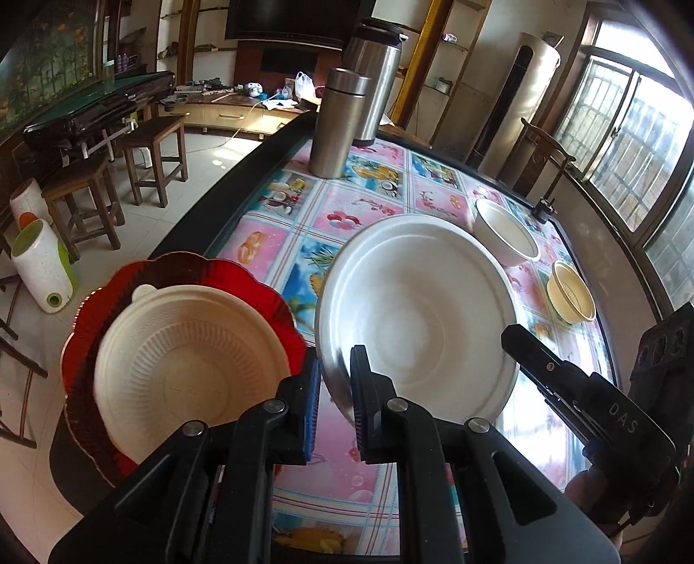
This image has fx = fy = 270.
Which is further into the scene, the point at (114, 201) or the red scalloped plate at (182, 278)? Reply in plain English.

Looks like the point at (114, 201).

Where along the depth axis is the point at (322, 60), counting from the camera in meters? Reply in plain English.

1.70 meters from the camera.

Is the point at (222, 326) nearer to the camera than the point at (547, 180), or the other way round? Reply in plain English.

Looks like the point at (222, 326).

